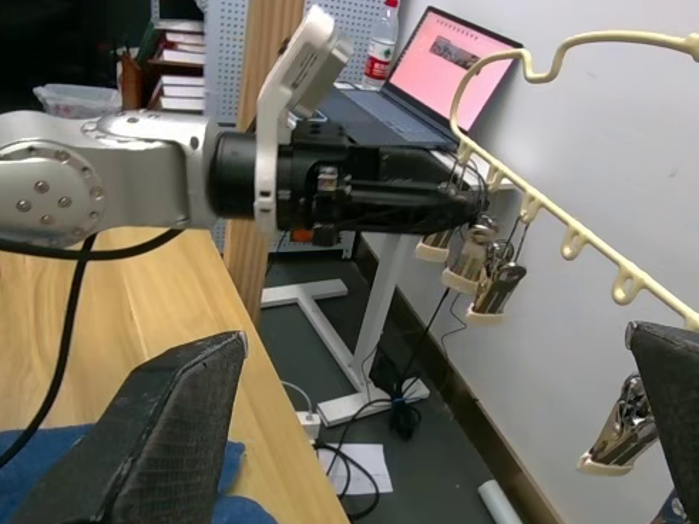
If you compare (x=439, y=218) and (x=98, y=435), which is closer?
(x=98, y=435)

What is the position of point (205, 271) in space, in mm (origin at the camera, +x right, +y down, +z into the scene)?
(-153, 10, 604)

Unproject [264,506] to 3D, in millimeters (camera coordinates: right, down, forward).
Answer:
(-59, 170, 383)

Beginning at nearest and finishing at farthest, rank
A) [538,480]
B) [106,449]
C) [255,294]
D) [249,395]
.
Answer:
[106,449], [249,395], [255,294], [538,480]

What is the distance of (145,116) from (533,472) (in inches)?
42.65

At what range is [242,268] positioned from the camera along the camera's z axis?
0.633 metres

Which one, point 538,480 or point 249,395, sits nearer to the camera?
point 249,395

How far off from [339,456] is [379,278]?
0.386 meters

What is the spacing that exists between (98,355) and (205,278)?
0.482ft

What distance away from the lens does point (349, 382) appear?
1316 mm

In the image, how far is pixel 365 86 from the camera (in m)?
1.469

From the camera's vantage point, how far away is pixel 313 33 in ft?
0.835

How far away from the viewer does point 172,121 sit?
0.944 ft

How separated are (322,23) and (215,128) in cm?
8.2

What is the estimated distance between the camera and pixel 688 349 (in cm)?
8.3

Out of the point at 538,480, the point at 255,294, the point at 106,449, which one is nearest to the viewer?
the point at 106,449

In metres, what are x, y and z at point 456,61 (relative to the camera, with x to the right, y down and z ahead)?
(0.247, -0.461, 1.278)

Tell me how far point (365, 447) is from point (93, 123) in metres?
1.013

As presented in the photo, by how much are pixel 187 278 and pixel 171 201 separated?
30.7cm

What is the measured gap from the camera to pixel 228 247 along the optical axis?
2.034 feet

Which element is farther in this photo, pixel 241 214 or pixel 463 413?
pixel 463 413

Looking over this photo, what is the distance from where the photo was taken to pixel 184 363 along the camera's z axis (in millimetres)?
83

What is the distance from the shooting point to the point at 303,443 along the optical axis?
1.444ft
